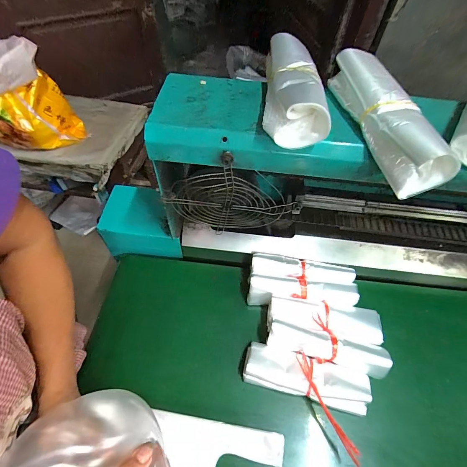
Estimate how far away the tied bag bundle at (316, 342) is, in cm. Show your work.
Edge pixels: (266, 318), (391, 359)
Physical span ≈ 24.1 cm
Span in pixels = sqrt((391 - 266)^2 + (359 - 318)^2) = 132 px
Focal length ≈ 280 px
Distance = focal length * physical span / span in pixels = 280 * 24.1 / 132 = 51.1 cm
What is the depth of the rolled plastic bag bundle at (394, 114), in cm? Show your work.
Edge pixels: (347, 48), (433, 188)
Physical span ≈ 19.9 cm
Span in pixels = sqrt((433 - 347)^2 + (188 - 48)^2) = 164 px
Distance = focal length * physical span / span in pixels = 280 * 19.9 / 164 = 34.0 cm
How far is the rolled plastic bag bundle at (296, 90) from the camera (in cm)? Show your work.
Edge pixels: (292, 35), (284, 148)
Physical span ≈ 15.0 cm
Span in pixels = sqrt((292 - 284)^2 + (148 - 35)^2) = 113 px
Distance = focal length * physical span / span in pixels = 280 * 15.0 / 113 = 37.2 cm
